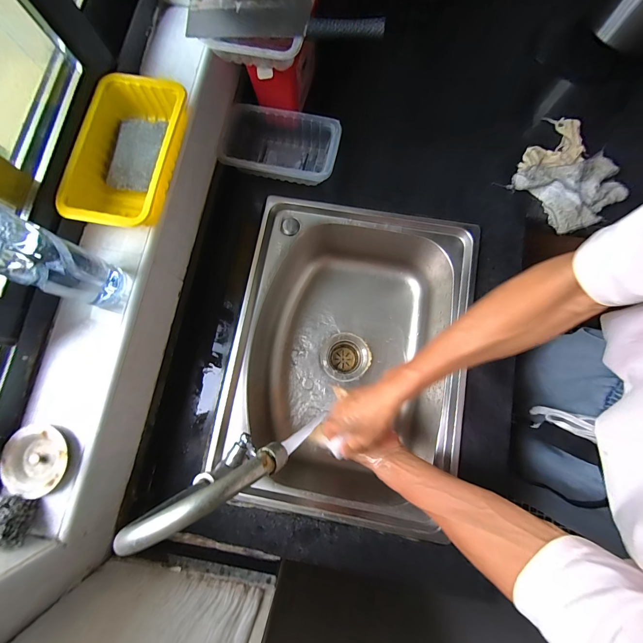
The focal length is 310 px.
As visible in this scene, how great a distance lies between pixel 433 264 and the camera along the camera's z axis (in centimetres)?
65.3

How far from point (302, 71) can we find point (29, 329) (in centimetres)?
58.9

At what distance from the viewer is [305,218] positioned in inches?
23.87

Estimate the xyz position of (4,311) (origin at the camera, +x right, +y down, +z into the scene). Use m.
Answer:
(-0.375, -0.012, 0.362)

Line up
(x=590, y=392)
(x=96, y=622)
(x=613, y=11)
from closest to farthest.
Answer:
(x=96, y=622), (x=590, y=392), (x=613, y=11)

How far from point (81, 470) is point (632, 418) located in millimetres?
606

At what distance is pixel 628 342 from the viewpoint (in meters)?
0.317

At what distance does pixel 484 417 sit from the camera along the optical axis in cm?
52.8

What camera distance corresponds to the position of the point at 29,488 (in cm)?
36.6

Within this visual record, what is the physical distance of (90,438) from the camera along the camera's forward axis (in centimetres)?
39.3

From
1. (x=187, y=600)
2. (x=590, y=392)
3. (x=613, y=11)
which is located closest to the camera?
(x=187, y=600)

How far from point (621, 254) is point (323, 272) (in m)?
0.551

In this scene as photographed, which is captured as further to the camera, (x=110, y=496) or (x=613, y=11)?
(x=613, y=11)

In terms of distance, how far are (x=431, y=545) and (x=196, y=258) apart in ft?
2.037

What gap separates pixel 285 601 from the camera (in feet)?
2.082

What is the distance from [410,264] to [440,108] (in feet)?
1.188

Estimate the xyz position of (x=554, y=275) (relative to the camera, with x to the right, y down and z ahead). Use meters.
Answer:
(0.228, -0.045, 0.299)

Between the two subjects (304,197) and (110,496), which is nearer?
(110,496)

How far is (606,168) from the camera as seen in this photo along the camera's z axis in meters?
0.571

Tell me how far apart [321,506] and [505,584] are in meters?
0.276

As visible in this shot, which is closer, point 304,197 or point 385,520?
point 385,520

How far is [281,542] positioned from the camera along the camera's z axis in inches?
19.56

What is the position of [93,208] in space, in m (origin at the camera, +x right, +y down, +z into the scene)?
(-0.317, -0.157, 0.425)
